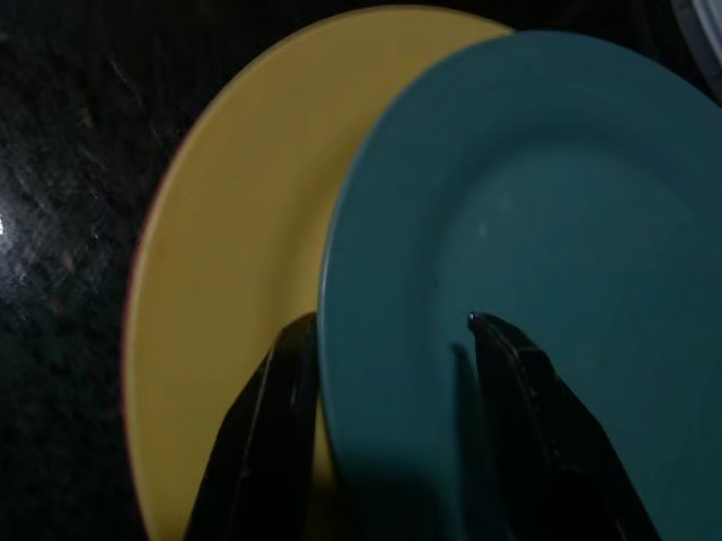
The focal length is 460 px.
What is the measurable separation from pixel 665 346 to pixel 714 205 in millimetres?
61

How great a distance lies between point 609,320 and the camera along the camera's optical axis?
145 millimetres

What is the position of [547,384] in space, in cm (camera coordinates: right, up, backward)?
(3.4, -2.2, -8.1)

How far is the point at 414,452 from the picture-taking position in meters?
0.102

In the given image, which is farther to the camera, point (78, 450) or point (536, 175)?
point (536, 175)

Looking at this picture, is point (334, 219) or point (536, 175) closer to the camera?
point (334, 219)

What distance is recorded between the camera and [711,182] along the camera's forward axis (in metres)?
0.166

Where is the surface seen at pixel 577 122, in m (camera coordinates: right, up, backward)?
(0.073, 0.048, -0.152)

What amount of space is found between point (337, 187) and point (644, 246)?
4.44 inches

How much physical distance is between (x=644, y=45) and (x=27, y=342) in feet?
1.015

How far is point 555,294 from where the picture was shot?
0.140 m

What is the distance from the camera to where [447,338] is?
0.120 m

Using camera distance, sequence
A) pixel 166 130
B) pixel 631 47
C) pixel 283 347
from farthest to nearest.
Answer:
pixel 631 47, pixel 166 130, pixel 283 347

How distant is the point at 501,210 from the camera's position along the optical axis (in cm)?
13.9

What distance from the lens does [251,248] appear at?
0.109 metres

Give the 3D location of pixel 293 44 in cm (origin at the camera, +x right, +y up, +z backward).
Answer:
(-1.8, 6.1, -12.5)

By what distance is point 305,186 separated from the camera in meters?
0.118

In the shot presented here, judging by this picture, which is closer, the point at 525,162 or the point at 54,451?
the point at 54,451

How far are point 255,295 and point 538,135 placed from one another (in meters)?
0.104

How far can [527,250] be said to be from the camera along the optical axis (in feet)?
0.459

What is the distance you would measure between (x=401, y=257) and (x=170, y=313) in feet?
0.180

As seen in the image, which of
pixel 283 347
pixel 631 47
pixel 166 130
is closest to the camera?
pixel 283 347
